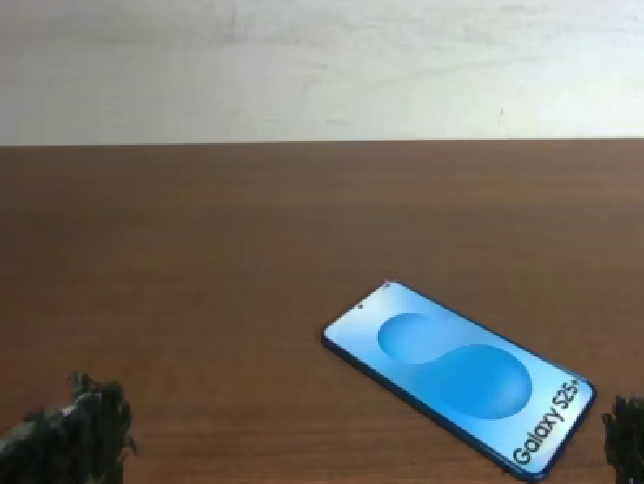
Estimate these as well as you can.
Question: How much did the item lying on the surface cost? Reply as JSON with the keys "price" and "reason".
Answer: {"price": null, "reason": "The photo doesn't show what it cost."}

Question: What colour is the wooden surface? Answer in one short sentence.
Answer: The wooden surface is brown.

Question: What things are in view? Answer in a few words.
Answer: A phone, a wooden surface, a pale background and dark gripper tips.

Question: the pale wall located at (378, 41) further than 10 inches from cam
Answer: yes

